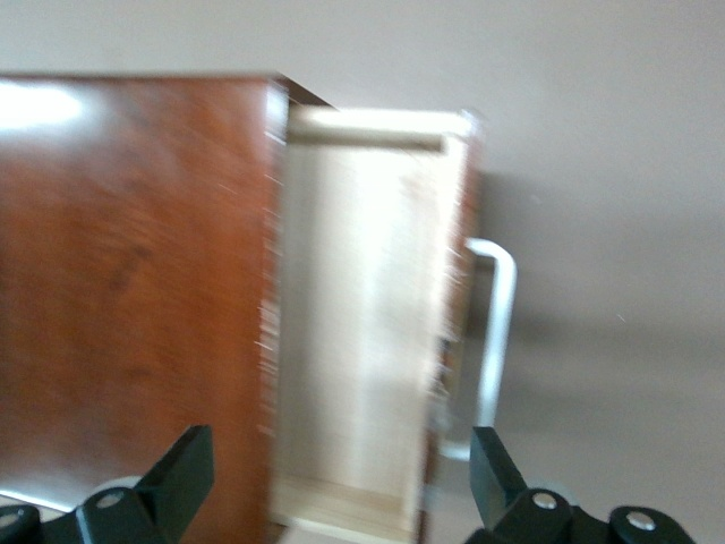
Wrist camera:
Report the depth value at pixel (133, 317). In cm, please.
approximately 31.5cm

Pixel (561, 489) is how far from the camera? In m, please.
approximately 0.465m

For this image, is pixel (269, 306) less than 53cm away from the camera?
yes

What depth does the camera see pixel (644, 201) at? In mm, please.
approximately 403mm

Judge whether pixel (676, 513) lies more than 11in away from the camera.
yes

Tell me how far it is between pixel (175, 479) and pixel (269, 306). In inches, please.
approximately 6.6in

